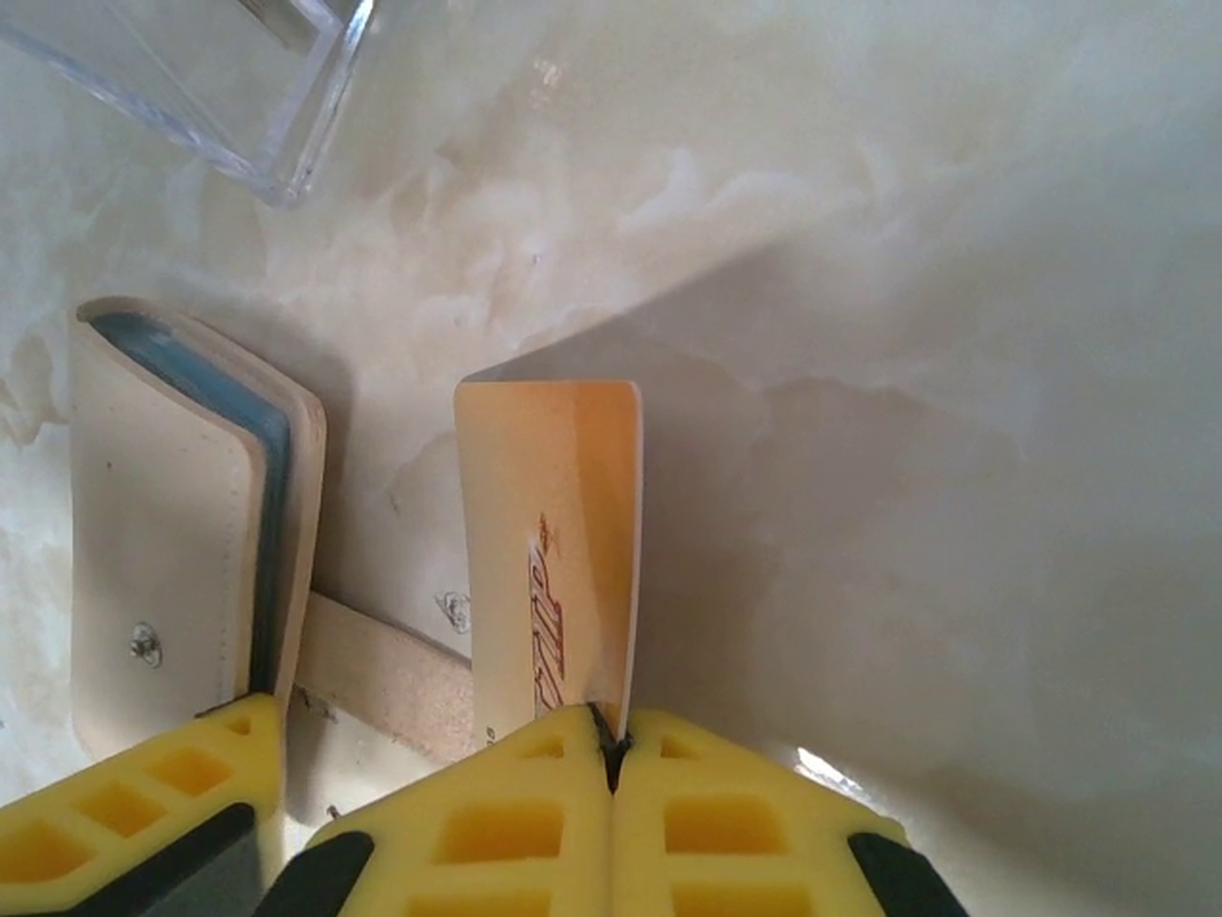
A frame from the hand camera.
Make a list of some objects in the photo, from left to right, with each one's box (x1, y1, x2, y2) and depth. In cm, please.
- clear plastic box: [0, 0, 374, 206]; 13.5 cm
- beige leather card holder: [71, 298, 325, 757]; 13.3 cm

